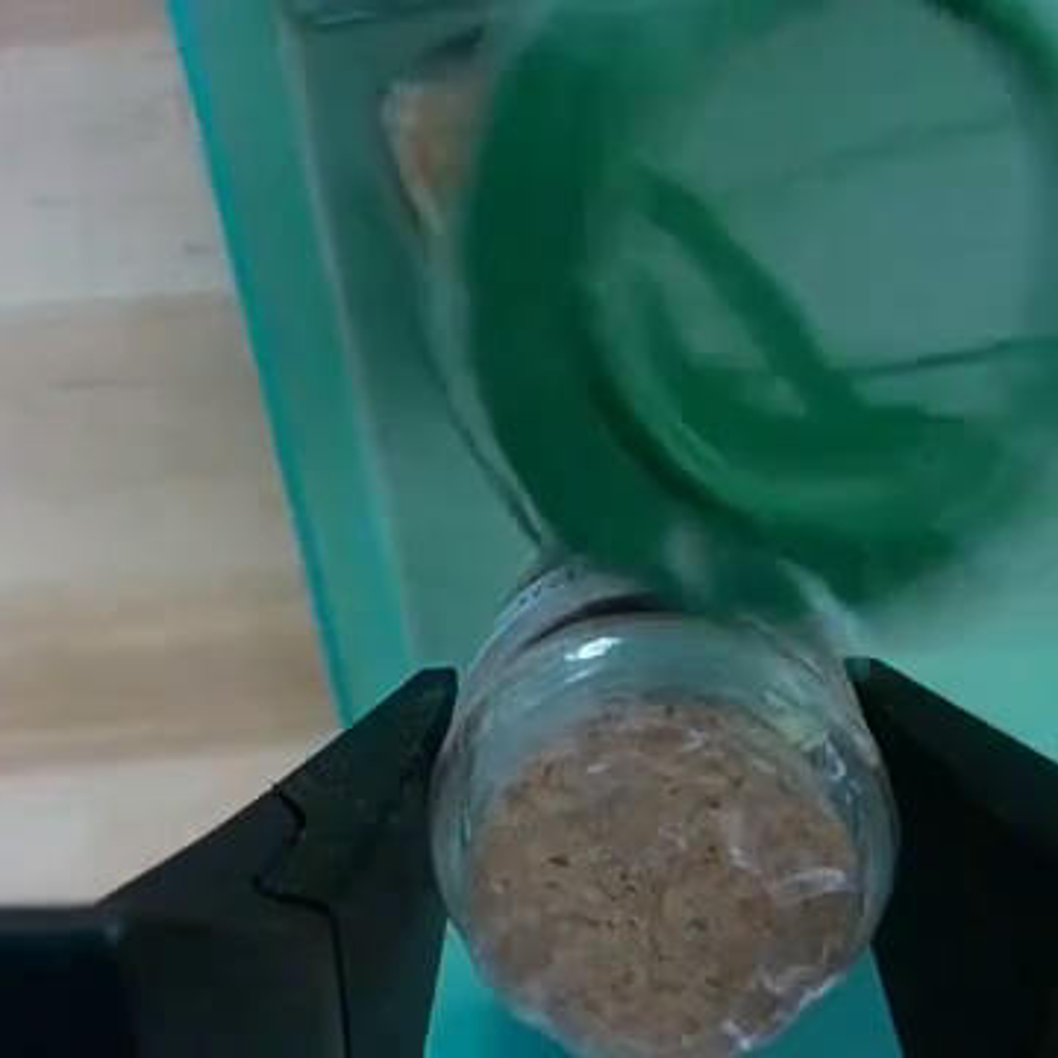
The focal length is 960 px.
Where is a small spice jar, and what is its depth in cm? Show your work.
Position in the image: (662, 839)
Endpoints: (438, 760), (880, 915)
Apparent size = √((880 - 438)² + (915 - 760)²) = 468 px
Actual size ≈ 3.7 cm
Distance from the camera = focal length · actual size / apparent size = 960 · 3.7 / 468 = 7.6 cm
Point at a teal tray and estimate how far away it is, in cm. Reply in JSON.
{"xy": [292, 442], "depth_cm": 15.1}
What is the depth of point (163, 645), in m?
0.16
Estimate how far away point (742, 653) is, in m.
0.08
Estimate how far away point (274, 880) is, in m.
0.06
